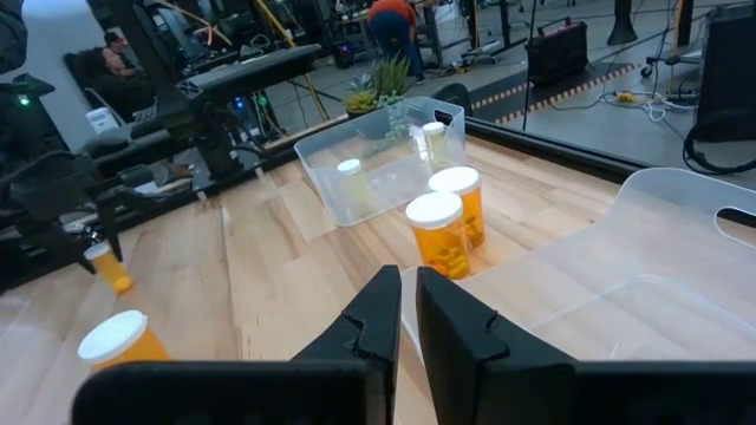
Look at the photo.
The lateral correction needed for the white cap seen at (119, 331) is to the left.
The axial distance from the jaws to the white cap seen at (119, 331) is thirteen centimetres.
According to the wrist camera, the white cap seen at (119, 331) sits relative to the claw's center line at twelve centimetres down.
